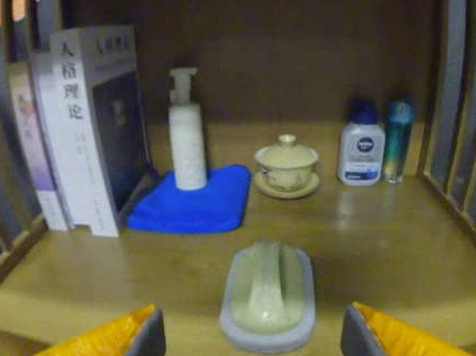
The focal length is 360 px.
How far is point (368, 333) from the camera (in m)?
0.12
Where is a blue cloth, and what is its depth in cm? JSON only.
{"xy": [177, 210], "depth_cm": 44.0}
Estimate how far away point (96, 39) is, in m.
0.34
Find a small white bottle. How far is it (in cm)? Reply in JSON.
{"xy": [364, 138], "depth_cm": 49.3}
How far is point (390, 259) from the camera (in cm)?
36.6
